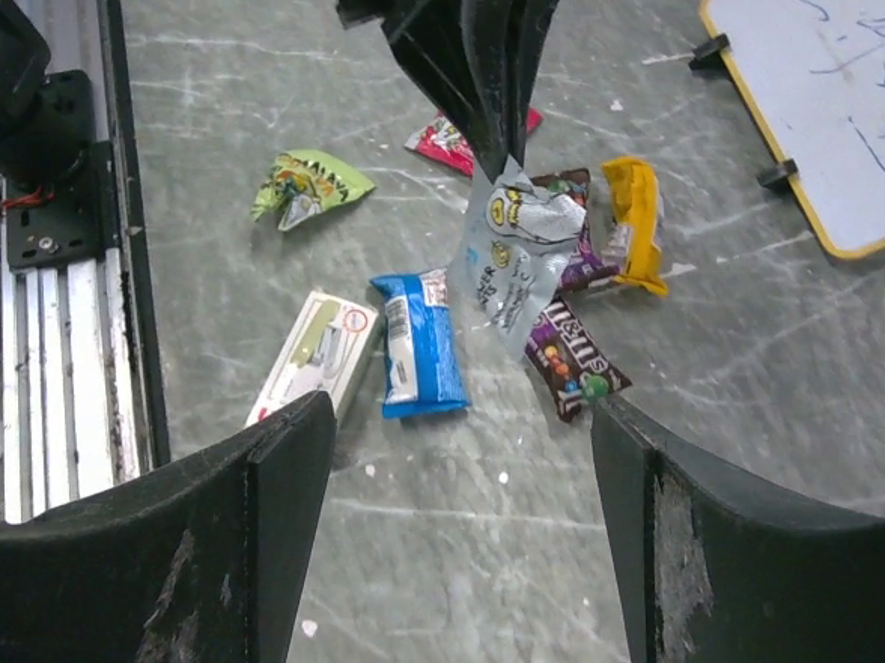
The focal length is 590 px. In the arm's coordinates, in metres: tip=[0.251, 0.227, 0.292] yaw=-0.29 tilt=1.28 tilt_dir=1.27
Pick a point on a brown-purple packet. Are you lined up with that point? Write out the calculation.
Brown-purple packet: pixel (580, 375)
Spot straight below the gripper: (467, 514)
Offset right in the picture ~ 0.080 m
Offset up in the picture ~ 0.094 m
Picture right, in the arm's axes = (cos(yaw), sin(yaw)) = (cos(-0.29), sin(-0.29)) = (0.958, -0.286)
Picture up, in the arm's axes = (-sin(yaw), cos(yaw)) = (0.286, 0.958)
Move = offset right * picture right + offset up * picture up = 0.080 * (0.958, -0.286) + 0.094 * (0.286, 0.958) = (0.104, 0.067) m
New position = tip + move = (0.251, 0.227) + (0.104, 0.067) = (0.355, 0.294) m
Distance to move = sqrt(0.104**2 + 0.067**2) = 0.124 m
Lined up (within 0.02 m)? 0.124 >= 0.02, so no
